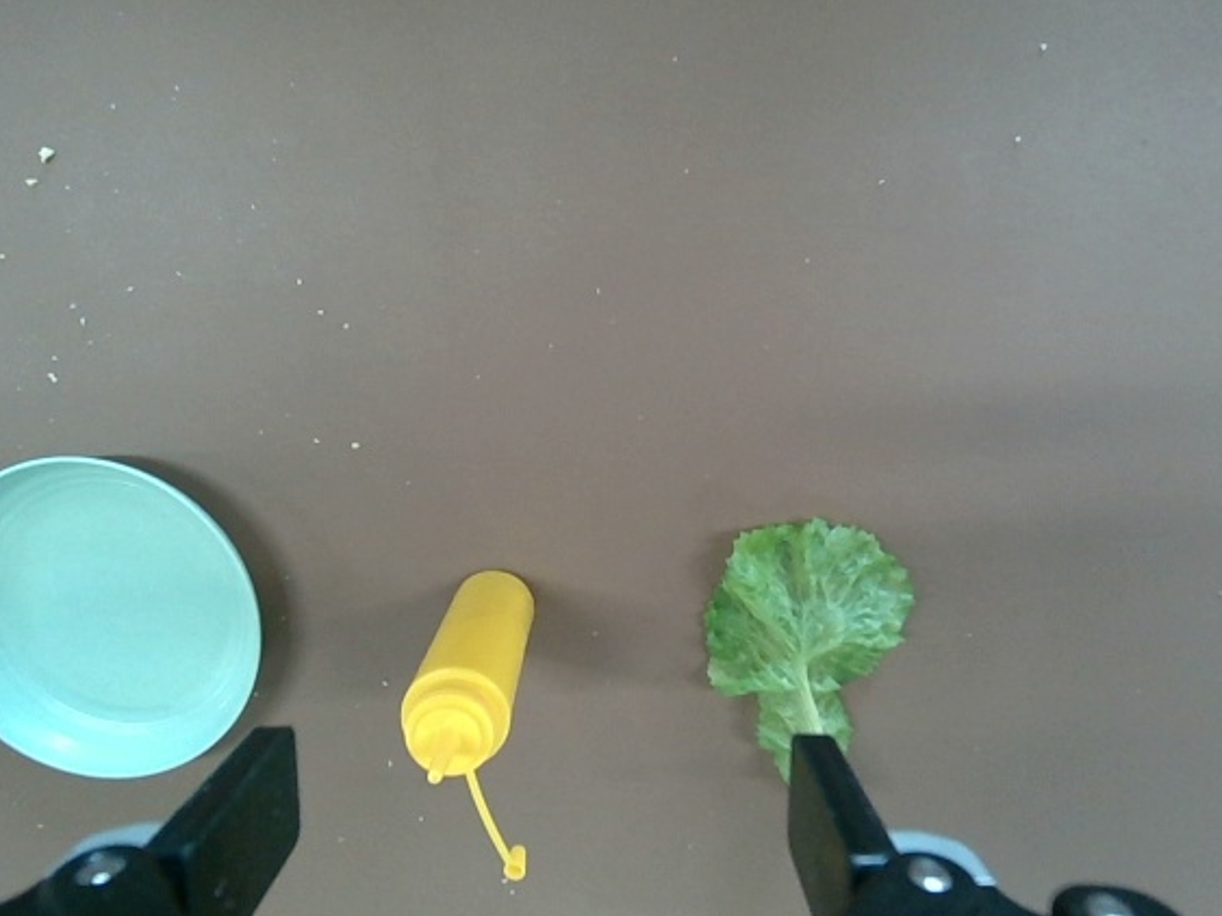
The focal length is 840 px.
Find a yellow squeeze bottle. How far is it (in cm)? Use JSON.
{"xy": [459, 702], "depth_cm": 34.9}
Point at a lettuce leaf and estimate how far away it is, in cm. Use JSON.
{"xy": [810, 604], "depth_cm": 46.7}
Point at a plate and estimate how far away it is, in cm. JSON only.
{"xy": [92, 606], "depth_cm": 50.3}
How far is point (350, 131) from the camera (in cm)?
44.8
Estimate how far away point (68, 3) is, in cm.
44.0
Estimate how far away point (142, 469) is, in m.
0.491
